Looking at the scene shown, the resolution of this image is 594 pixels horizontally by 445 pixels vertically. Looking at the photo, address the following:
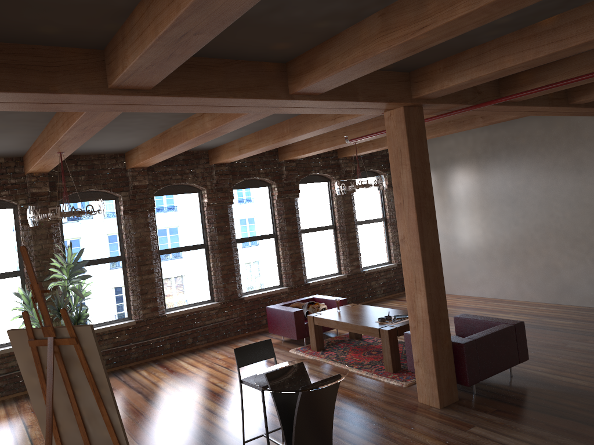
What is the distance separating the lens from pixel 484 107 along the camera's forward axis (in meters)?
5.94

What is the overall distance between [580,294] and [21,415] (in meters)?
8.53

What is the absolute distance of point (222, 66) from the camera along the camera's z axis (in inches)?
156

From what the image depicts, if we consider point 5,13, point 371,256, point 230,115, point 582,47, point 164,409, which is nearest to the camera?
point 5,13

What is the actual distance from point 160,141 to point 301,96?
125 inches

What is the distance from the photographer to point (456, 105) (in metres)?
5.54

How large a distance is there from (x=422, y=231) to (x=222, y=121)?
92.2 inches

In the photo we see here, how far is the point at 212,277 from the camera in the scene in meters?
9.18

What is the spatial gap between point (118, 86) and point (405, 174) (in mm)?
2989

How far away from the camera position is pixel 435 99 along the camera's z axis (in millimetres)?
5306

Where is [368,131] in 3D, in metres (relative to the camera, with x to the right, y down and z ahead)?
(1.09, -1.02, 7.81)

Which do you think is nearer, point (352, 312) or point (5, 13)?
point (5, 13)

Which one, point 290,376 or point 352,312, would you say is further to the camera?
point 352,312

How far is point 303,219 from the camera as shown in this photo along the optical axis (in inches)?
411

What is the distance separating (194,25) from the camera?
2528 mm

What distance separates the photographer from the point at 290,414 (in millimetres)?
3948

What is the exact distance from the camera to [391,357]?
20.8 ft

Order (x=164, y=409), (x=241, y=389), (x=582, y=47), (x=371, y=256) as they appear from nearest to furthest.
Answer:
(x=582, y=47) → (x=241, y=389) → (x=164, y=409) → (x=371, y=256)

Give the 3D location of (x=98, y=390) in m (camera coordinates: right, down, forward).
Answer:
(-1.36, 1.31, 3.52)

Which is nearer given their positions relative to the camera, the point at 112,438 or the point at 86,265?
the point at 112,438

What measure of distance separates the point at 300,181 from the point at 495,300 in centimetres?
441

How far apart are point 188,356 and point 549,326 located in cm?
560

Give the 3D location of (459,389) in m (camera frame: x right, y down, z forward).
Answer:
(1.78, 2.09, 5.63)
